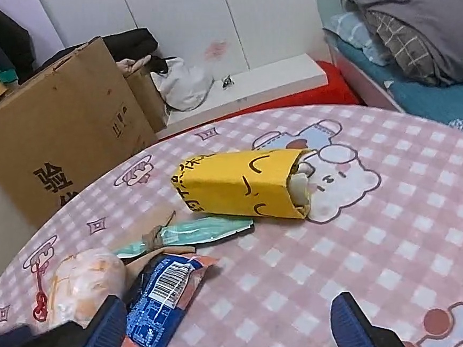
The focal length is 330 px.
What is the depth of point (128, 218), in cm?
30.3
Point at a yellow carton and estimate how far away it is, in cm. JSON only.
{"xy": [243, 183], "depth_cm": 20.4}
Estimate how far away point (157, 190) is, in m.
0.318
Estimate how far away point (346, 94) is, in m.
1.094
